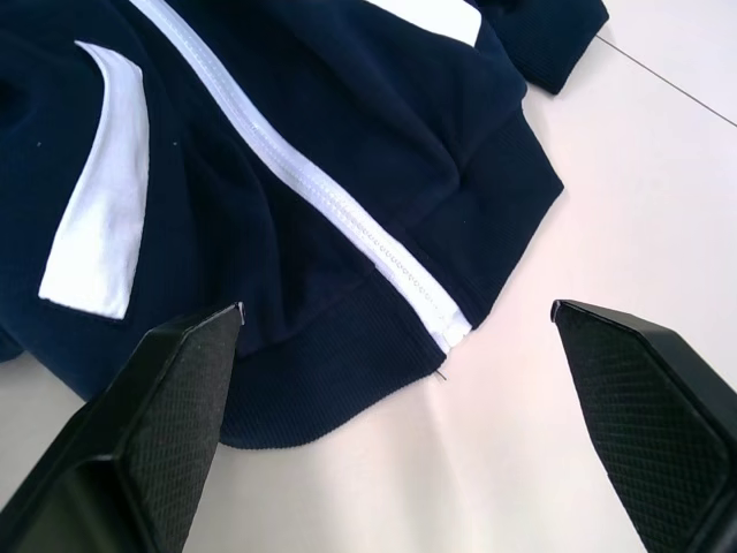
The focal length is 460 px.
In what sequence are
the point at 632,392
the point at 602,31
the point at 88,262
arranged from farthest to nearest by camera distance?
the point at 602,31
the point at 88,262
the point at 632,392

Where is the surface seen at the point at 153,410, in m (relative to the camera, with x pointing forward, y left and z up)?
(0.061, 0.028, -0.018)

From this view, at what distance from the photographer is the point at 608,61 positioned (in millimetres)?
261

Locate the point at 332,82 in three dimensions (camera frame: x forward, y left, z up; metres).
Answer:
(0.184, 0.012, 0.078)

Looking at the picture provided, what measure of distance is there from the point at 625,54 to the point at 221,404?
29.8cm

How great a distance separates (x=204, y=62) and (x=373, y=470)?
170mm

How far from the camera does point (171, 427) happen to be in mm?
66

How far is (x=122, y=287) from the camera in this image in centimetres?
11.8

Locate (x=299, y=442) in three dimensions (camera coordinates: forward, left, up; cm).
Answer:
(15.1, 2.1, -5.6)

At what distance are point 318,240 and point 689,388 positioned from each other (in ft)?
0.413

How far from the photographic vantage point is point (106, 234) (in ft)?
0.387

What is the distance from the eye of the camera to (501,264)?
0.185 meters

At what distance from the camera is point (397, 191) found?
0.588ft

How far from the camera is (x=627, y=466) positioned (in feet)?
0.243

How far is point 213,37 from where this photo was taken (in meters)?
0.187

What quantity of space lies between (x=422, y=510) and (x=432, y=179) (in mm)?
123

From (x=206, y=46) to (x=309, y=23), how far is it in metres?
0.044

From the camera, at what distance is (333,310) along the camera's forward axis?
0.532 ft

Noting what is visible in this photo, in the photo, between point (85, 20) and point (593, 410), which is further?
point (85, 20)

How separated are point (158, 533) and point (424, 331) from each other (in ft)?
0.383

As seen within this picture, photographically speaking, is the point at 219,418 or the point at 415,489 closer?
the point at 219,418

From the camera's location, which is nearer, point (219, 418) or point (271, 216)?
point (219, 418)

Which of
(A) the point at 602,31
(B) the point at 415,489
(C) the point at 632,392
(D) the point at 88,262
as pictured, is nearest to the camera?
(C) the point at 632,392
